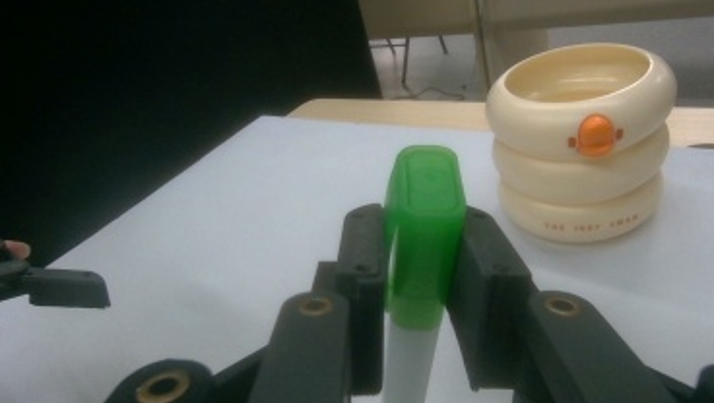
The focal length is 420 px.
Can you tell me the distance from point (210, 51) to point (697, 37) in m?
1.95

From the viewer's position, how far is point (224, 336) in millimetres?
306

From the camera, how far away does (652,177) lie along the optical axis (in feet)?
0.81

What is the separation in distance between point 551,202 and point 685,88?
5.493 ft

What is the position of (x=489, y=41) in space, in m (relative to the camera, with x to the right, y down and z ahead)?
(0.514, -0.618, 1.611)

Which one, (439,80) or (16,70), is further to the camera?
(439,80)

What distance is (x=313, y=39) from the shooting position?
1.38 meters

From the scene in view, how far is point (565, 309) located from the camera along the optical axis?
67 mm

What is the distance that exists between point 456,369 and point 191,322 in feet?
0.68

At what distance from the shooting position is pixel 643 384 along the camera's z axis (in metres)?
0.05

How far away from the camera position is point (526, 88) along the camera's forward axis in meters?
0.28

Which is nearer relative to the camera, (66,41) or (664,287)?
(664,287)

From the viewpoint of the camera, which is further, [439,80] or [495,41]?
[439,80]

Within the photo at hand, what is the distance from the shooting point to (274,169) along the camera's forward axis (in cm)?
48.7

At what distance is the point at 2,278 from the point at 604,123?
0.32 meters

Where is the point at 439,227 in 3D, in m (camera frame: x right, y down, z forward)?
(0.017, 0.005, 0.085)

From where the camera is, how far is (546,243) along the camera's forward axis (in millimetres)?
280

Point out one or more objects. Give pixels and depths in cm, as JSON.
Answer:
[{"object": "small tube", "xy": [416, 297], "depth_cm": 9.5}]
